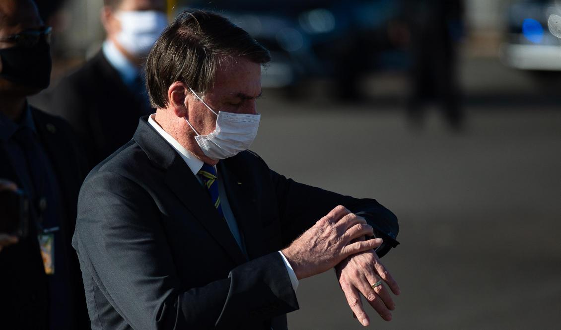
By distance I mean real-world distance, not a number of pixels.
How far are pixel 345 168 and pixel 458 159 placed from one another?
68.2 inches

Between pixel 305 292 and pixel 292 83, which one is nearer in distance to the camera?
pixel 305 292

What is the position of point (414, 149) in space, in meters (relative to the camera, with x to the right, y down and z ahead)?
(1.85, -0.22, 22.78)

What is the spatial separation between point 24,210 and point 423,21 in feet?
75.9

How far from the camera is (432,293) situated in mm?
12016

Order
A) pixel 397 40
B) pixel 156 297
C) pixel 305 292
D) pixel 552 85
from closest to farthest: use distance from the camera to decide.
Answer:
pixel 156 297 → pixel 305 292 → pixel 397 40 → pixel 552 85

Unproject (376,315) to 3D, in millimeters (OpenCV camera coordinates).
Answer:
(631, 994, 10898)

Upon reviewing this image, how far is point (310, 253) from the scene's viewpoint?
4512 mm

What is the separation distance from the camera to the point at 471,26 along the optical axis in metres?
57.0

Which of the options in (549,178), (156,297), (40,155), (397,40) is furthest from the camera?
(397,40)

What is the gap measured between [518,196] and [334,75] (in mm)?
13821

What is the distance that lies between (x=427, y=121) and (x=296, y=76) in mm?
3641

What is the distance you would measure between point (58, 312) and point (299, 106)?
2480cm

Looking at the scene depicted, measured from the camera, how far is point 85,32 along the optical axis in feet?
169

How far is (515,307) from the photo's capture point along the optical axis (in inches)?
447

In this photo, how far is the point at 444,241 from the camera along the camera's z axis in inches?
571

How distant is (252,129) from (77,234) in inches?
29.3

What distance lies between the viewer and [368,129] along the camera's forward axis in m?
26.1

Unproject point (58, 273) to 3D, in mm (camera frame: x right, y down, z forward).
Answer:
(-853, 418, 6348)

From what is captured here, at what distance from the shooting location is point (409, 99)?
26.3 meters

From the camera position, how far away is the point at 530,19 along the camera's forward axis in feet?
103

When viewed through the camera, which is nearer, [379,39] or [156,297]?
[156,297]

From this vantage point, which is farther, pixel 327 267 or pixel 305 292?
pixel 305 292
